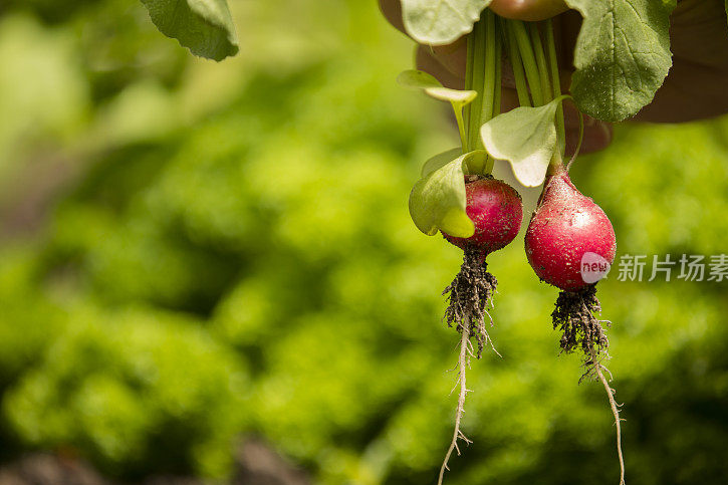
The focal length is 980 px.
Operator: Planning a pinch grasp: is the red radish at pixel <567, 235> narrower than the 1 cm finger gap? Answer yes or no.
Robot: No.
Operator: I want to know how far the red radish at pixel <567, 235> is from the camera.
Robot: 26.4 cm.
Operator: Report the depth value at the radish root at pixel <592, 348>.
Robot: 27.9 cm.
